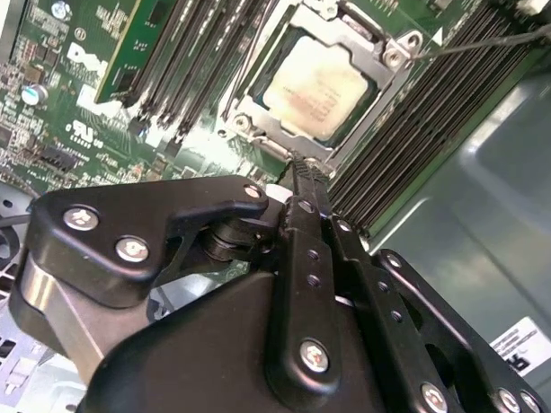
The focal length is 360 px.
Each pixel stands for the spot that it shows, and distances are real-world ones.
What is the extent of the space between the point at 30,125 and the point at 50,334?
0.159 metres

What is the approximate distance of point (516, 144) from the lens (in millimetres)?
177

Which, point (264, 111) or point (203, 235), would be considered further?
point (264, 111)

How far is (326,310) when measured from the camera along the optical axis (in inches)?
2.98

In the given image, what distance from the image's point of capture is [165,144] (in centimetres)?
18.2

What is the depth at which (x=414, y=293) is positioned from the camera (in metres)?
0.107

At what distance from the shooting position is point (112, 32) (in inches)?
6.70

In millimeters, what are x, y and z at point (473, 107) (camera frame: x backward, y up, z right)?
(-192, 54, 108)

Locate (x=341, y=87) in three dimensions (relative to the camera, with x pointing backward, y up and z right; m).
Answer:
(-0.180, 0.060, 0.033)

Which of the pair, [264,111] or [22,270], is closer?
[22,270]

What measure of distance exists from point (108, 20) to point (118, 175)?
0.082 metres

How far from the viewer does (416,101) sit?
19.0 cm

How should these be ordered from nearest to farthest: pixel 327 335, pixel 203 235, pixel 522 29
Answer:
pixel 327 335 → pixel 203 235 → pixel 522 29

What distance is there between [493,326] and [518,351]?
0.013 meters

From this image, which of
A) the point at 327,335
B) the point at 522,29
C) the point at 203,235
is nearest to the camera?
the point at 327,335

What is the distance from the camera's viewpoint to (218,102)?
7.35 inches

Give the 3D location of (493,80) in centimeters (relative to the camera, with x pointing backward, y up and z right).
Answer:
(-18.6, 6.7, 11.5)

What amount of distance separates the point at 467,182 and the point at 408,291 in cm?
11.1

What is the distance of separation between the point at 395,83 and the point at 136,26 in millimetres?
126

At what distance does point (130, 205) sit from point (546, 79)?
20.8 centimetres

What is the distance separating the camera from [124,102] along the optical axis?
17.5 centimetres

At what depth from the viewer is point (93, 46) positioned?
0.567 feet

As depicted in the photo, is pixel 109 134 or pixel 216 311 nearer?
pixel 216 311
